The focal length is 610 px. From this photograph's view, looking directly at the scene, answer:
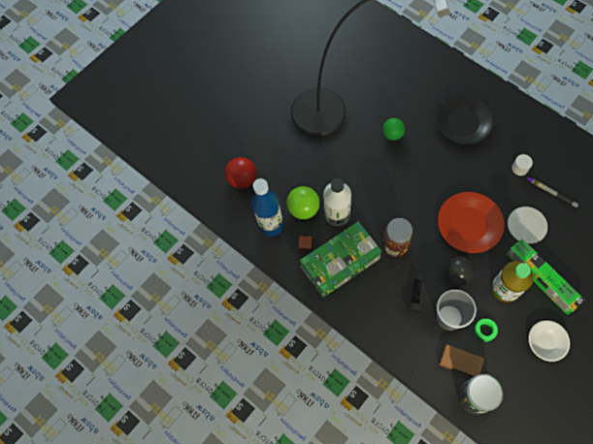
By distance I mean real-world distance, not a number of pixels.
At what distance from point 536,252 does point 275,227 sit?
62.1cm

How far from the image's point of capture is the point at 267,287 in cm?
235.2

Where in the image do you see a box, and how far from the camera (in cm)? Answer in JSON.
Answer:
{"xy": [546, 277], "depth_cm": 137.6}

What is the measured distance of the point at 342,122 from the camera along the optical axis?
1.594 metres

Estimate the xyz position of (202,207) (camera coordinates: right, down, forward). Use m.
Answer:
(-0.236, -0.035, 1.543)

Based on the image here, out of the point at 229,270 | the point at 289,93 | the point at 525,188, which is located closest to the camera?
the point at 525,188

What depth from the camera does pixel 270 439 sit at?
2.145 meters

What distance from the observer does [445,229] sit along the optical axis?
1467 millimetres

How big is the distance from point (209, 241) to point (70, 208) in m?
0.594

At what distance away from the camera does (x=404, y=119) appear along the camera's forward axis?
160.2 cm

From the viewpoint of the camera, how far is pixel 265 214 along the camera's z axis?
1.375 m

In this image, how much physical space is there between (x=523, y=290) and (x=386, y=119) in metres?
0.578

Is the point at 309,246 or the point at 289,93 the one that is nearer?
the point at 309,246

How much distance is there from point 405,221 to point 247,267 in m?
1.113

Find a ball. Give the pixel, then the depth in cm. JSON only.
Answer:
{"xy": [393, 129], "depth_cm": 153.4}

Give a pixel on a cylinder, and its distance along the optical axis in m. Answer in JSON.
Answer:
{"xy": [522, 165], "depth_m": 1.491}

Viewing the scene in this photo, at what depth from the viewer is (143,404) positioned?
87.39 inches

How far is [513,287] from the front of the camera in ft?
4.290

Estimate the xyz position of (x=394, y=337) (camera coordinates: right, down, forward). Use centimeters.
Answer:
(22.6, 26.8, 139.0)

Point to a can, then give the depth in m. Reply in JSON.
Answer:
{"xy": [480, 394], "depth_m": 1.226}

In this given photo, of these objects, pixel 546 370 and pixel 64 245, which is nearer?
pixel 546 370
